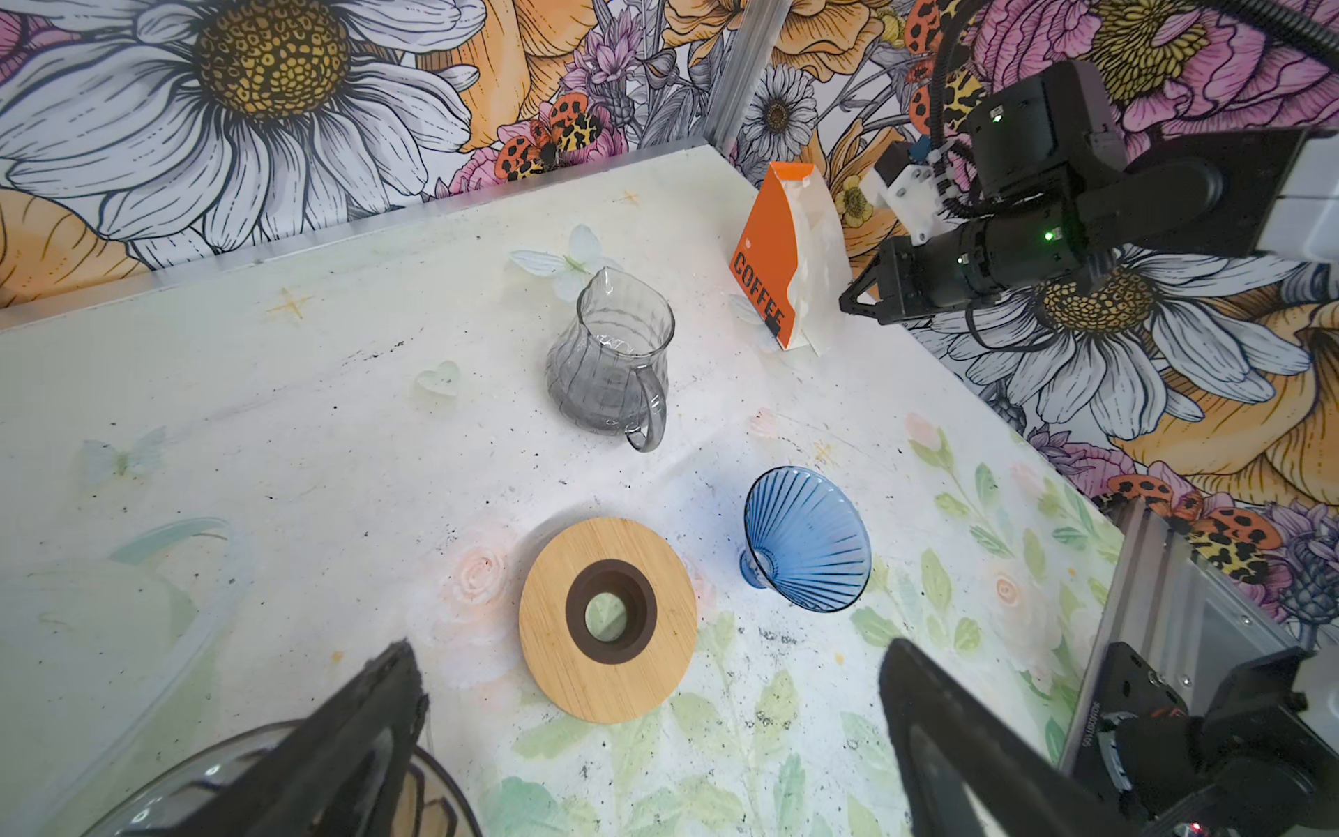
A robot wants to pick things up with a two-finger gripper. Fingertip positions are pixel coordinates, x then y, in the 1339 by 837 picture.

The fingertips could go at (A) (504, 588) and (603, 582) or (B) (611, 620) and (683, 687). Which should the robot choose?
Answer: B

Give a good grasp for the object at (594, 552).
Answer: [[607, 617], [678, 704]]

